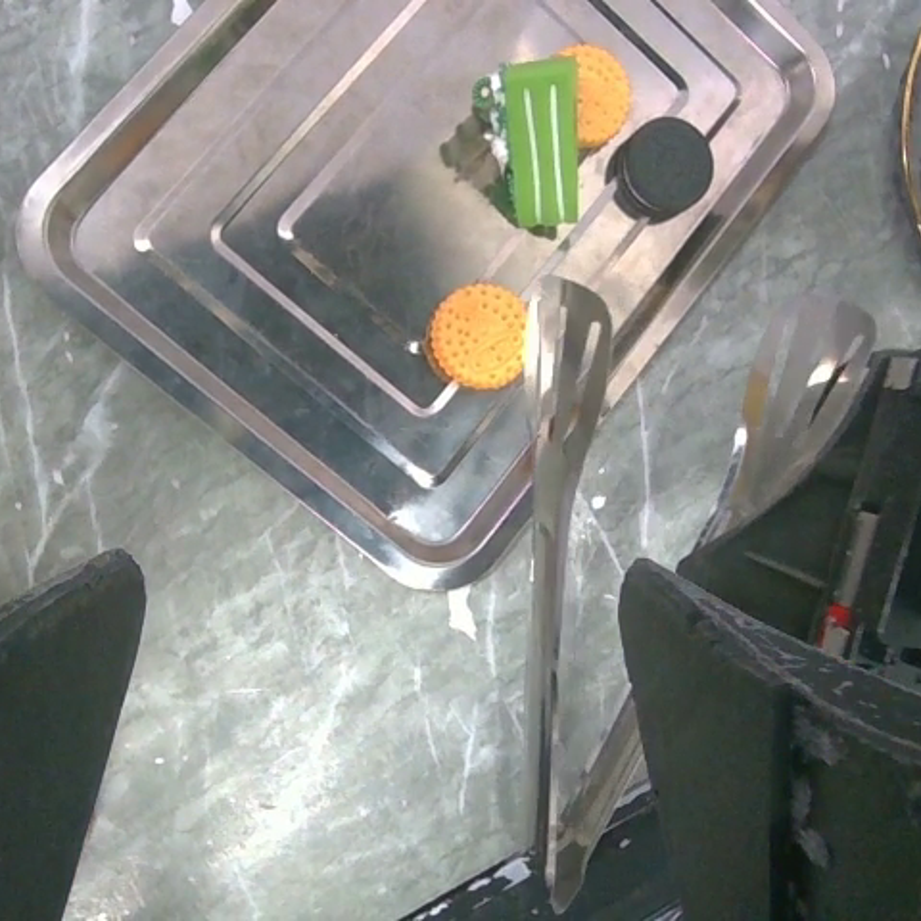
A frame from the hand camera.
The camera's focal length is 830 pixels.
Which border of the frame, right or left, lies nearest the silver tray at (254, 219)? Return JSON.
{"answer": "left"}
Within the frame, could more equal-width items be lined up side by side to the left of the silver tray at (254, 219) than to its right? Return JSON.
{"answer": "no"}
